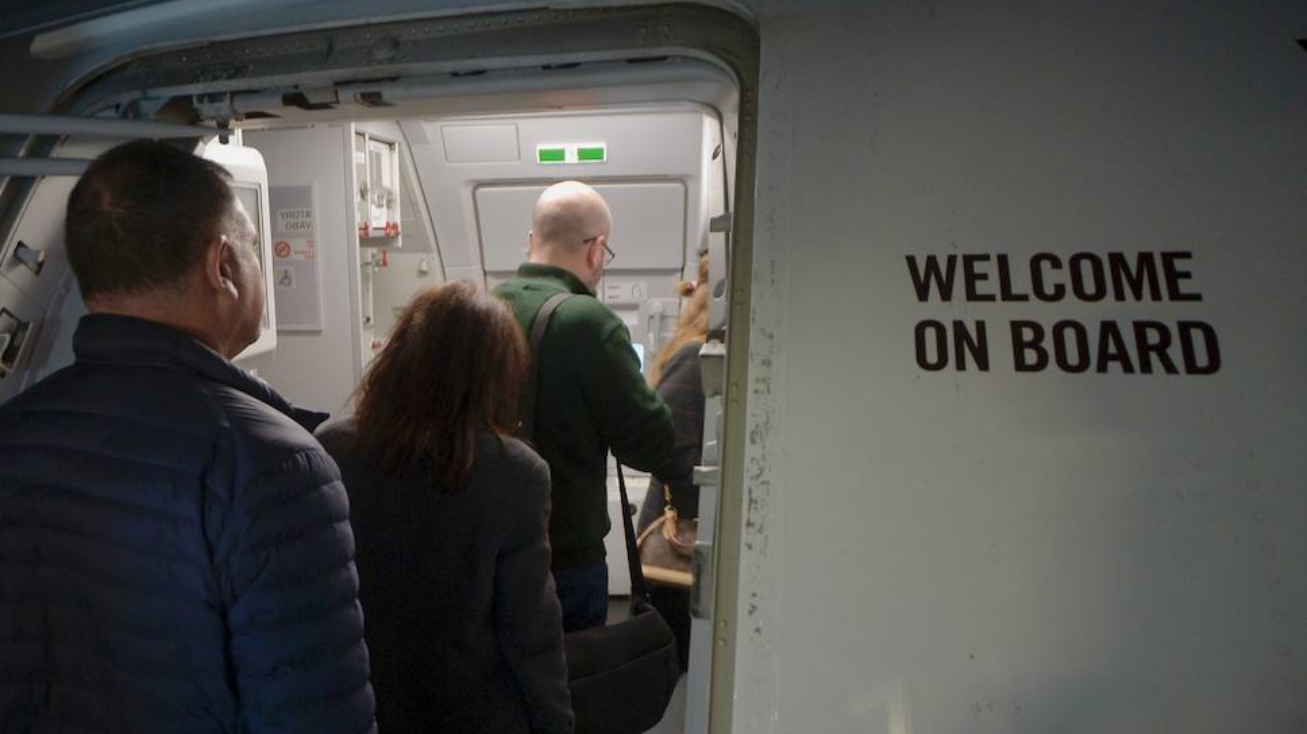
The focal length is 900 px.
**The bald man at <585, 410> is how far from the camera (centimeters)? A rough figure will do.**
226

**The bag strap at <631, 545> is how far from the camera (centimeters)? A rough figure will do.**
255

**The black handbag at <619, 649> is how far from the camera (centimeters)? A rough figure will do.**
209

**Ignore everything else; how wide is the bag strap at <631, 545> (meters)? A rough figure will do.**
0.04

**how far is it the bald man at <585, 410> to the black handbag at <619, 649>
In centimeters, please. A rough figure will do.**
57

